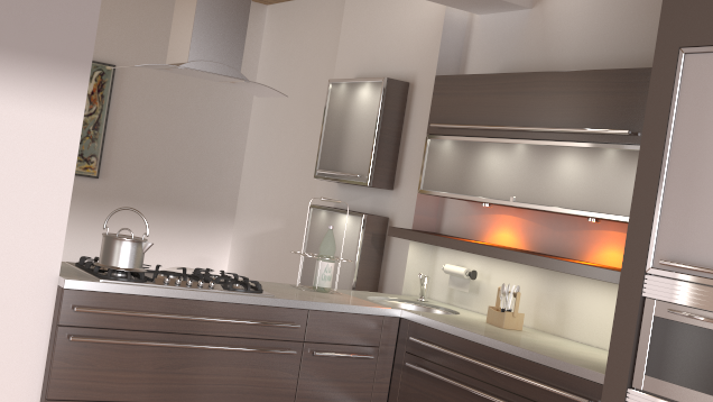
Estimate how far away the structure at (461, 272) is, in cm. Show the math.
Opposite edges: (442, 267), (477, 275)
Physical size ≈ 18.2 cm
Size in the image = √((477 - 442)² + (275 - 267)²) = 36 px
Focal length ≈ 990 px
Depth = focal length × physical size / size in the image = 990 × 18.2 / 36 = 500.5 cm
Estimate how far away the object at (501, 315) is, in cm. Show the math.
Opposite edges: (500, 287), (500, 328)
Physical size ≈ 18.7 cm
Size in the image = 328 - 287 = 41 px
Depth = focal length × physical size / size in the image = 990 × 18.7 / 41 = 451.5 cm
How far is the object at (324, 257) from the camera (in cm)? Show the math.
Opposite edges: (331, 225), (322, 290)
Physical size ≈ 31.5 cm
Size in the image = √((331 - 322)² + (290 - 225)²) = 66 px
Depth = focal length × physical size / size in the image = 990 × 31.5 / 66 = 472.5 cm
